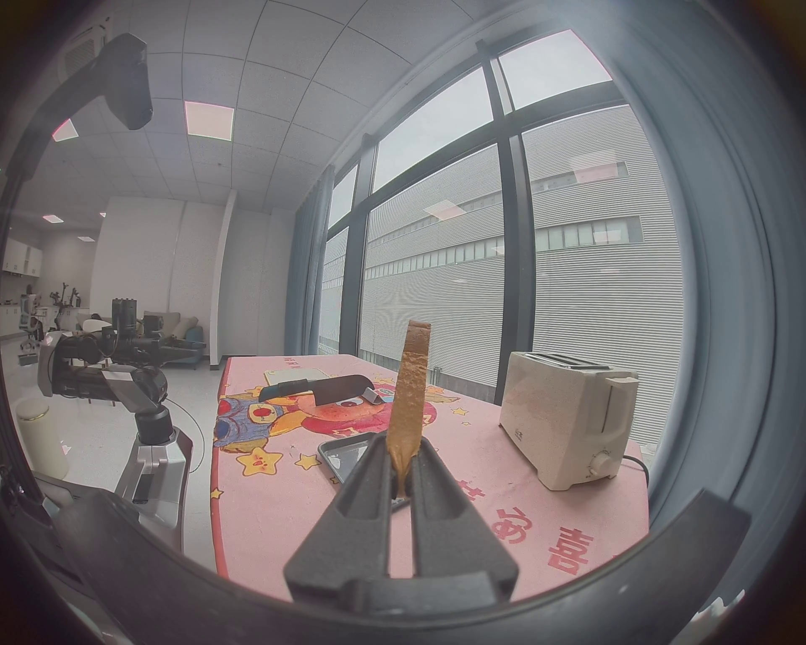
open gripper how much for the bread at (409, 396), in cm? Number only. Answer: 1.2
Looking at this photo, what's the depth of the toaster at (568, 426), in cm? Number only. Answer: 20.7
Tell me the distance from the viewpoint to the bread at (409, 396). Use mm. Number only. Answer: 84
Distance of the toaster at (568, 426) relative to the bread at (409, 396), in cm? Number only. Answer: 24.9
